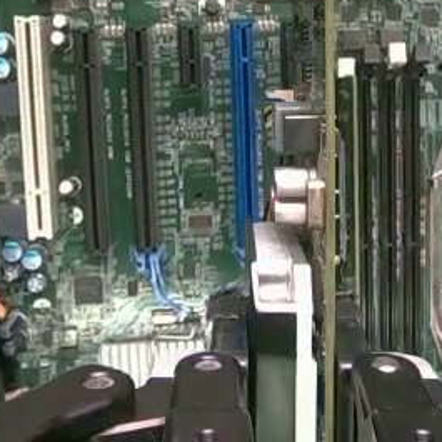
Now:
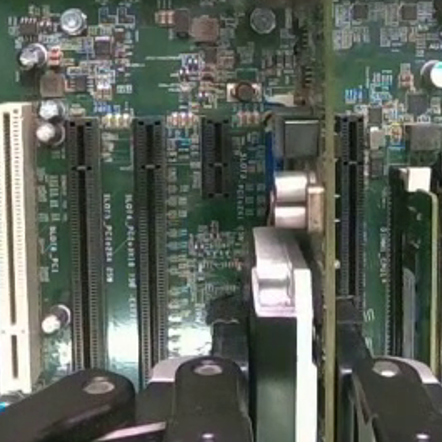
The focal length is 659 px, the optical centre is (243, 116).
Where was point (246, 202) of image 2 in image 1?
[215, 94]
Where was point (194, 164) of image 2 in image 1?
[174, 64]
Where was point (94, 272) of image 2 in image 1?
[98, 149]
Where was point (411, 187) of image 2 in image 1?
[340, 75]
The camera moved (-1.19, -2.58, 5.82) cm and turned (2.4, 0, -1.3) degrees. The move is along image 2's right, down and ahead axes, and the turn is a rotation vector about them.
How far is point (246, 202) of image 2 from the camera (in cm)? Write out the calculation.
Same point in image 1: (215, 94)
Lens distortion: small
Corrected for the turn = (215, 94) rotated by (-2.4, 0, 1.3) degrees = (215, 121)
Disparity in y = 121 - 202 = -81 px
Pixels from centre = 121 - 116 = 5 px
Depth = (focal length · move down - pixels from centre · move ahead) / disparity = (659 · (-2.58) - 5 · 5.82) / (-81) = (-1700.22 - 29.1) / (-81) = -1729.32 / (-81) = 21.3 cm
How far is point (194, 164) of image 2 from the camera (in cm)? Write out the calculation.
Same point in image 1: (174, 64)
Lens distortion: small
Corrected for the turn = (174, 64) rotated by (-2.4, 0, 1.3) degrees = (175, 90)
Disparity in y = 90 - 164 = -74 px
Pixels from centre = 90 - 116 = -26 px
Depth = (focal length · move down - pixels from centre · move ahead) / disparity = (659 · (-2.58) - (-26) · 5.82) / (-74) = (-1700.22 - (-151.32)) / (-74) = -1548.9 / (-74) = 20.9 cm
